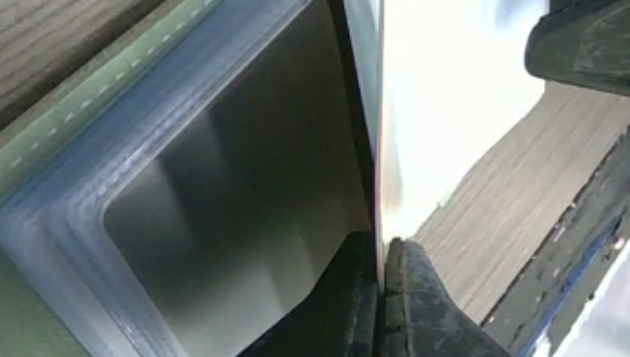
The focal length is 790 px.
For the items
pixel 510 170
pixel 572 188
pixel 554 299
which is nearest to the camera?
pixel 510 170

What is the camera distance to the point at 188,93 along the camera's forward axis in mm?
117

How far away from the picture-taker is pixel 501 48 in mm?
198

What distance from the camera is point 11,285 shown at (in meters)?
0.11

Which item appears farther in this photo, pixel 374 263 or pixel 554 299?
pixel 554 299

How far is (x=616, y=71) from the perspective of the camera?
0.608 ft

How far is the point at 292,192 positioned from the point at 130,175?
45 mm

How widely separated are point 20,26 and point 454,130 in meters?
0.12

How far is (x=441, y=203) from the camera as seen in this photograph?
21.2 centimetres

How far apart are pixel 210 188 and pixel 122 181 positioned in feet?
0.07

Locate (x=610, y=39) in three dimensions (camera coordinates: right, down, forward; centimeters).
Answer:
(7.0, -3.3, 17.9)

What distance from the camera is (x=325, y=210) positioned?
166mm

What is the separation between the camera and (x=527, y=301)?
0.34 m

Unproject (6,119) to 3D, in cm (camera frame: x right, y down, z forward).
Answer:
(-4.0, -0.8, 10.7)

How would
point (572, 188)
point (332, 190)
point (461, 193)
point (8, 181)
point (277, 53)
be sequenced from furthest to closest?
point (572, 188)
point (461, 193)
point (332, 190)
point (277, 53)
point (8, 181)

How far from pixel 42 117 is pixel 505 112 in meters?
0.14

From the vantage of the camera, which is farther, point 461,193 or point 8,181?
point 461,193

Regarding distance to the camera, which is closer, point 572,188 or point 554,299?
point 572,188

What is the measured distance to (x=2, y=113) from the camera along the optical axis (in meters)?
0.11

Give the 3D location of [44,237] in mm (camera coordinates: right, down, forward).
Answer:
(-36, 8, 110)

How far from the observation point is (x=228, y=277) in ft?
0.48

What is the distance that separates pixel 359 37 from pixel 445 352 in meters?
0.08

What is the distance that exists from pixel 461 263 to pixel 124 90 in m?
0.17
